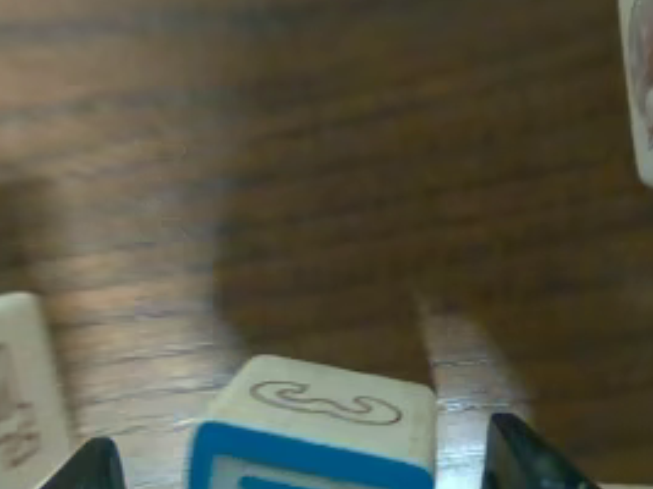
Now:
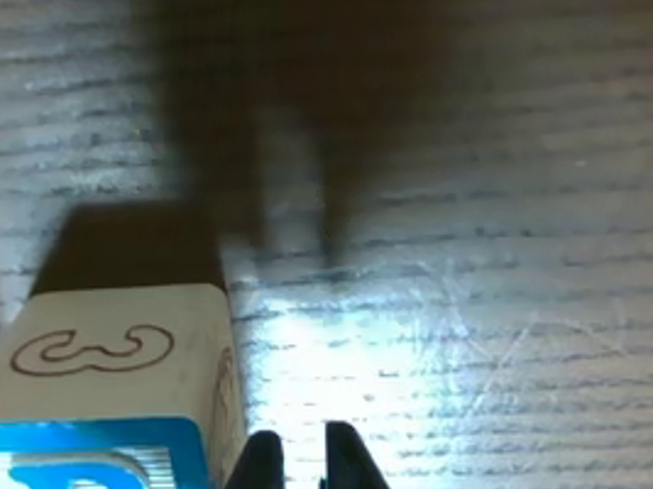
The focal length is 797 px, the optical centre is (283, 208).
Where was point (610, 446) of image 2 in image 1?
out of view
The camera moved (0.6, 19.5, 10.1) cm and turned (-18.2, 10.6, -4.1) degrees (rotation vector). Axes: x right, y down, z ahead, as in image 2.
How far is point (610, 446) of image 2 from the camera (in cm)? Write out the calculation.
Same point in image 1: out of view, so can't triangulate
Depth by eye ≈ 12.2 cm
